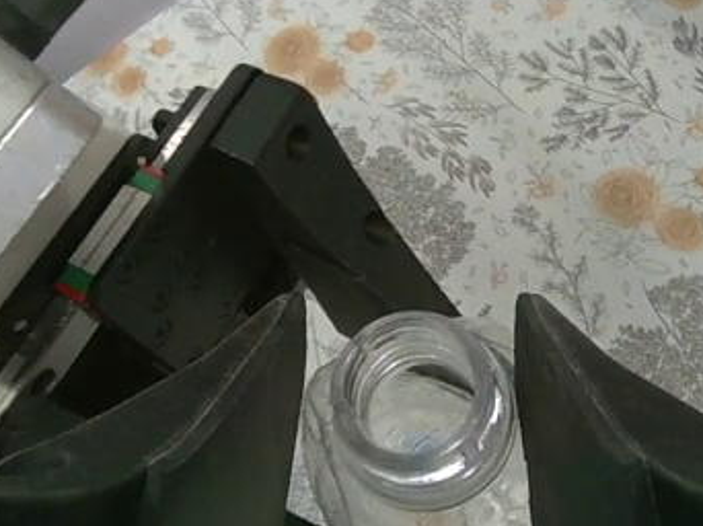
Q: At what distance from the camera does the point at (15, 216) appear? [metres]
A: 0.113
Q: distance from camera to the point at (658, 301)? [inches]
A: 18.5
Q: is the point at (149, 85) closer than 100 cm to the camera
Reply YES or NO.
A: YES
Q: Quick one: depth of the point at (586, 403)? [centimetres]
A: 9.2
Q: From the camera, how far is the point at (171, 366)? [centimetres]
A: 18.6
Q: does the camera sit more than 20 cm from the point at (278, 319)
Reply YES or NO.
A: NO
